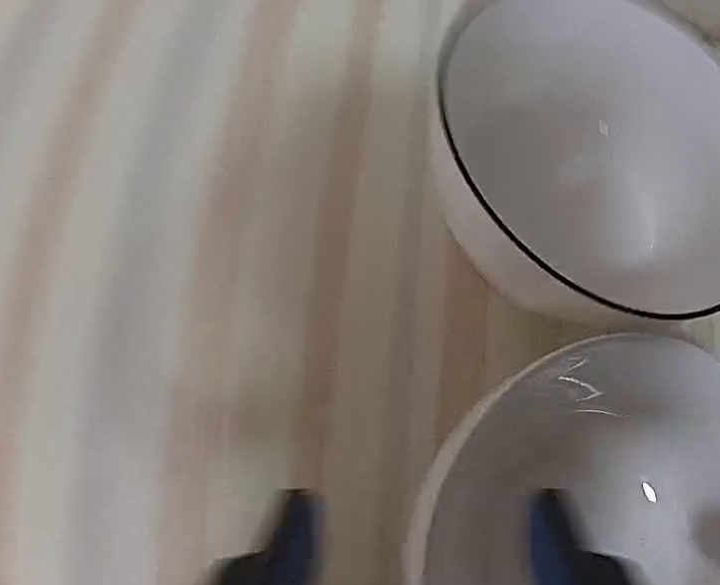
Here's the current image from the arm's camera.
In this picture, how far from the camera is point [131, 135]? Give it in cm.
19.7cm from the camera.
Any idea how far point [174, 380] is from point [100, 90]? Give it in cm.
About 11.0cm apart.
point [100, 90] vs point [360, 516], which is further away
Point [100, 90], I'd say.
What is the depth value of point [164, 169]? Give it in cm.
19.5cm or so.
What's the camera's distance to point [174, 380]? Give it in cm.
Roughly 17.5cm from the viewpoint.
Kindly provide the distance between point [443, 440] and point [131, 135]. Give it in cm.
That's roughly 14.5cm.
